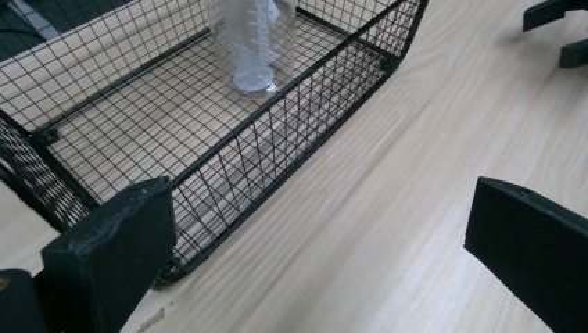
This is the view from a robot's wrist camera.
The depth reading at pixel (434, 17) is 15.6 inches.
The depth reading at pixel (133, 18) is 14.0 inches.
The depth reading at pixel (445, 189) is 10.3 inches.
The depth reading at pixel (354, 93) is 12.3 inches.
